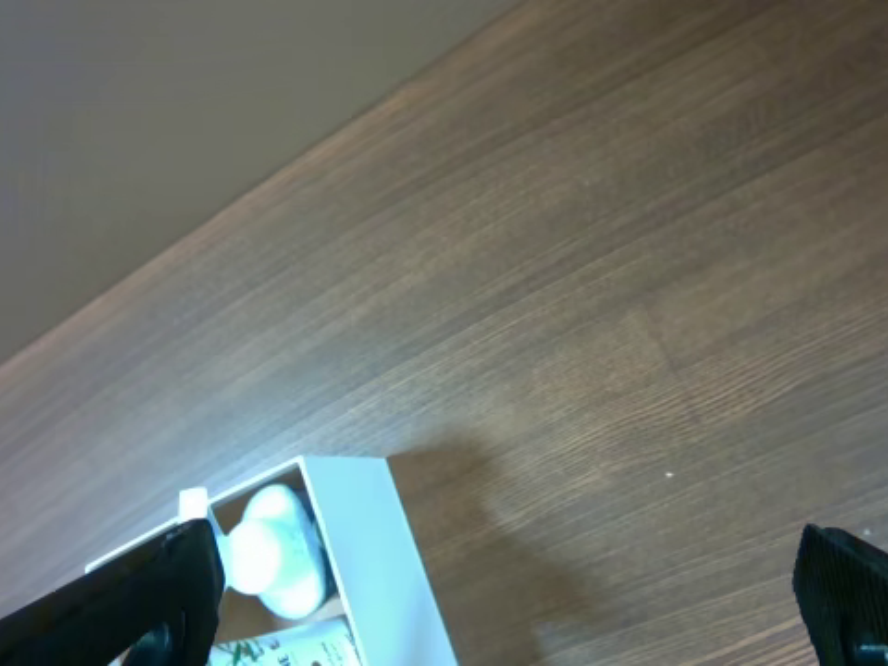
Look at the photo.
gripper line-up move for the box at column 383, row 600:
Left 8.8 cm; down 23.3 cm.
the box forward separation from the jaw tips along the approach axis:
19.4 cm.
